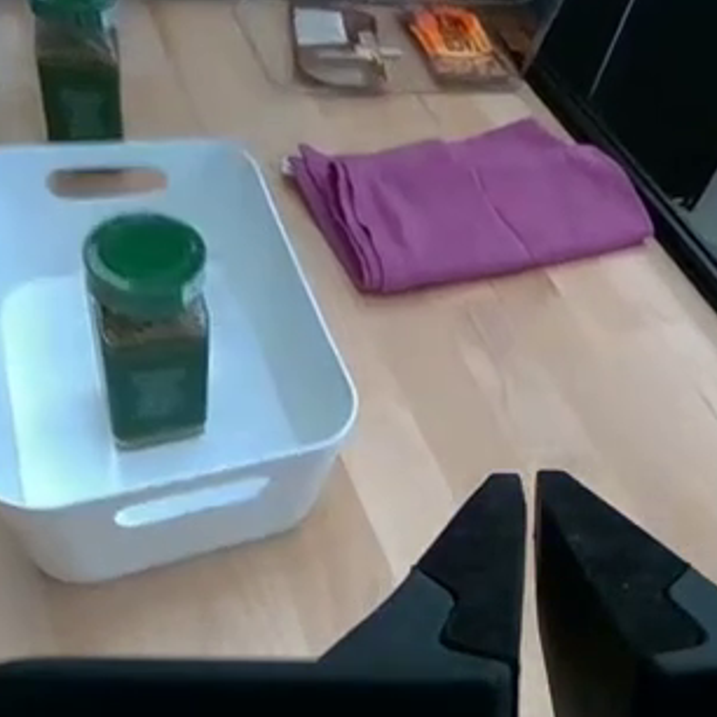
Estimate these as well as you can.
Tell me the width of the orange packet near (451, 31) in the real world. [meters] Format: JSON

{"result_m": 0.051}

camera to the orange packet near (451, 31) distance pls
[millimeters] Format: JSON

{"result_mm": 582}

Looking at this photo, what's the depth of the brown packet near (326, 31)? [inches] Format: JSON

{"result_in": 22.1}

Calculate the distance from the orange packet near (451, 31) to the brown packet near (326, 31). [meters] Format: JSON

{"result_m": 0.095}

